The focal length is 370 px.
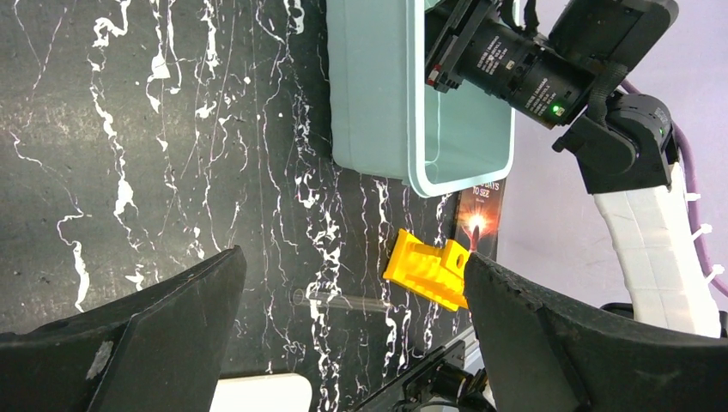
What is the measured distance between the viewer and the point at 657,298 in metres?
0.339

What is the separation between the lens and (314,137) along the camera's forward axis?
1.409ft

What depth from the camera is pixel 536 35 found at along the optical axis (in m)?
0.323

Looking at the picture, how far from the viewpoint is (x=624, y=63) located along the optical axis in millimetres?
282

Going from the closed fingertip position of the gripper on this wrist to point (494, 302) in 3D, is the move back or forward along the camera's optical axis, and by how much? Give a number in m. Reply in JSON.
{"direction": "back", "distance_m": 0.035}

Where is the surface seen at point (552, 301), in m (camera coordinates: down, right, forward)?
(0.022, 0.047, 0.089)

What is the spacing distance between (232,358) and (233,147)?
0.217 metres

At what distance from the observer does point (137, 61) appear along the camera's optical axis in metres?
0.292

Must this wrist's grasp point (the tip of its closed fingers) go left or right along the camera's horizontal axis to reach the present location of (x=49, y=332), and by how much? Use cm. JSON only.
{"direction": "left", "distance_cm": 5.4}

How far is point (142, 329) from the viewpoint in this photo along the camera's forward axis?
79 millimetres

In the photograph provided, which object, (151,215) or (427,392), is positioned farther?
(427,392)

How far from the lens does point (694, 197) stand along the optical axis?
319 millimetres

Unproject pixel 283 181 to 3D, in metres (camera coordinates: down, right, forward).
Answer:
(-0.031, -0.081, 0.406)

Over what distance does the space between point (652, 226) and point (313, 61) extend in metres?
0.366

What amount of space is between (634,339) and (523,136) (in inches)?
32.03

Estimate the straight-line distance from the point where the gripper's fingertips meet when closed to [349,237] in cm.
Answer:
34.2

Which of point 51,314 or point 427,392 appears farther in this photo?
point 427,392

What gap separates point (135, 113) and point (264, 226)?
0.159 meters

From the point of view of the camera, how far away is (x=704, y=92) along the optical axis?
1.949 feet

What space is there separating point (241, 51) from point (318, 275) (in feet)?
0.864

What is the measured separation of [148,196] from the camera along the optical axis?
30.9 cm

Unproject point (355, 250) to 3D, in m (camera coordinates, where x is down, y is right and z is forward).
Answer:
(0.055, -0.002, 0.502)

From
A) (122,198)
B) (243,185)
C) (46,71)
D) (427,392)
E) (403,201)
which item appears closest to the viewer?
(46,71)

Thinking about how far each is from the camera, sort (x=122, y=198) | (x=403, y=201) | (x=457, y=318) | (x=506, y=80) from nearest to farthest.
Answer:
(x=122, y=198), (x=506, y=80), (x=403, y=201), (x=457, y=318)

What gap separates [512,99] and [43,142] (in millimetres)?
374

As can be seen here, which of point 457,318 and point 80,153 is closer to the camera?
point 80,153

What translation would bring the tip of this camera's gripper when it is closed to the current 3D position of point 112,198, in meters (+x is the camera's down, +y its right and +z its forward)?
(-0.026, -0.192, 0.141)
